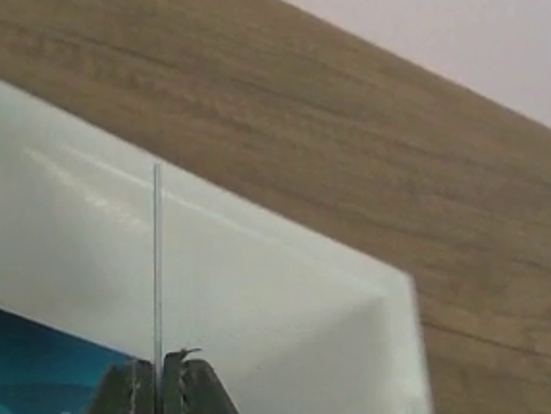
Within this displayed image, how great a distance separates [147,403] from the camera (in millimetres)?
80

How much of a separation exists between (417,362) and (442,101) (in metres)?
0.280

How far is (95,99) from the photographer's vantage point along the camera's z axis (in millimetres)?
273

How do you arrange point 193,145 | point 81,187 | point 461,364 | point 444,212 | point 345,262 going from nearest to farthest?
point 81,187, point 345,262, point 193,145, point 461,364, point 444,212

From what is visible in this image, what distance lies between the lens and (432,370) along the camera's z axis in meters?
0.315

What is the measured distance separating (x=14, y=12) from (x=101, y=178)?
142 mm

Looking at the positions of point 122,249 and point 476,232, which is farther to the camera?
point 476,232

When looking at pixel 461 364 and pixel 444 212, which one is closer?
pixel 461 364

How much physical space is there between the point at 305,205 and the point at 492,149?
0.564ft

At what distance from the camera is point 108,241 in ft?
0.578

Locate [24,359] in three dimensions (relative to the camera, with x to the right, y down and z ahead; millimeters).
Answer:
(-64, 39, 190)

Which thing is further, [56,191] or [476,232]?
[476,232]

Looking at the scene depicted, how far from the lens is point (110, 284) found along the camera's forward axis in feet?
0.632

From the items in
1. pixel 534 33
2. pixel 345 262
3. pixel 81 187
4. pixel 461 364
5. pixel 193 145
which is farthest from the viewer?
pixel 534 33

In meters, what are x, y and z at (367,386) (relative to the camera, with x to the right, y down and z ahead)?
(0.020, 0.040, 0.181)

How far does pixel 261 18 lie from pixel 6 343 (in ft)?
0.760

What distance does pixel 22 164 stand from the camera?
15.2cm

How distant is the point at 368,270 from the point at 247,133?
13.9cm

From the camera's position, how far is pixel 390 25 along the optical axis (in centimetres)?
42.1

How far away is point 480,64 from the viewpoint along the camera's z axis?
0.456 m

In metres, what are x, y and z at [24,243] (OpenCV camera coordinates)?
(-0.060, 0.009, 0.176)

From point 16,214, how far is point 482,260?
0.867ft

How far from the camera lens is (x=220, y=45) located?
339mm
